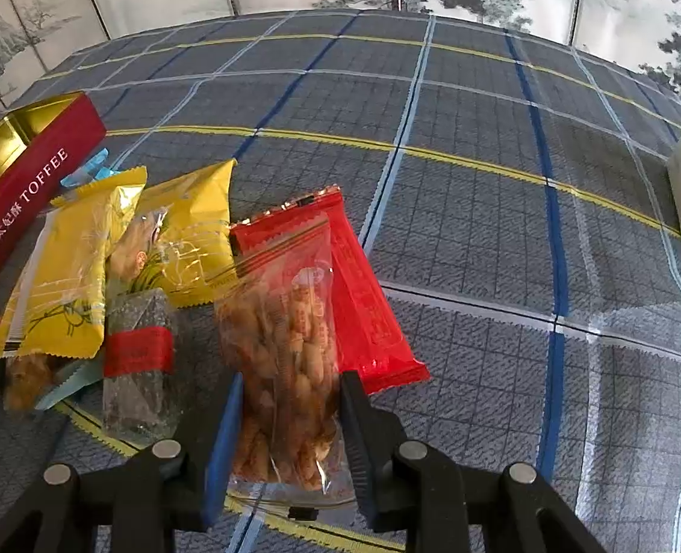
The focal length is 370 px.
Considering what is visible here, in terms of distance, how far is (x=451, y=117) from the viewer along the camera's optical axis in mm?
255

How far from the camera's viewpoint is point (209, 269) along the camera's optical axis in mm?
172

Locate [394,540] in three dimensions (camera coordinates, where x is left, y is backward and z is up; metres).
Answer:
(-0.023, -0.109, -0.095)

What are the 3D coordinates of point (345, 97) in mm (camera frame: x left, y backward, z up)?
(-8, -276, 145)

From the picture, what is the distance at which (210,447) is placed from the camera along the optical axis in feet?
0.241

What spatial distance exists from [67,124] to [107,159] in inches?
2.16

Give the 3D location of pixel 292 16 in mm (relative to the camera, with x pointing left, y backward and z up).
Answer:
(55, -443, 382)

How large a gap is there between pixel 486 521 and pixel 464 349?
9.2 centimetres

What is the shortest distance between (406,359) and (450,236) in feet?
0.260

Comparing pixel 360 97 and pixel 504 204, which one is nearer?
pixel 504 204

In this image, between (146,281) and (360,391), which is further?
(146,281)

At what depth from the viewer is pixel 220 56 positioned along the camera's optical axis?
0.364 m

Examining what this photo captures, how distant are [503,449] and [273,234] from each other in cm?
14.5

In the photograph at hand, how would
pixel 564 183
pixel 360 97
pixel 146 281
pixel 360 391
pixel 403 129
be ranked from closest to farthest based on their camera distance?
1. pixel 360 391
2. pixel 146 281
3. pixel 564 183
4. pixel 403 129
5. pixel 360 97

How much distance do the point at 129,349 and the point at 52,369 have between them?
55 millimetres

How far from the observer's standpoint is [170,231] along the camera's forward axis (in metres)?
0.175

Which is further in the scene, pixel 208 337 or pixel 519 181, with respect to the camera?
pixel 519 181

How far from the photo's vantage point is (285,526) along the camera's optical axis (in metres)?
0.113

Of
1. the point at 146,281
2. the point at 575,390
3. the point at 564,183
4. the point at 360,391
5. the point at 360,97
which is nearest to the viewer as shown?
the point at 360,391

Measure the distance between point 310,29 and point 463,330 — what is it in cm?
41.8

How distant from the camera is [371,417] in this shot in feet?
0.302

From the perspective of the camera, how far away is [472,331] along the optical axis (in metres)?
0.157

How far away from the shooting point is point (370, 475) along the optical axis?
73 millimetres
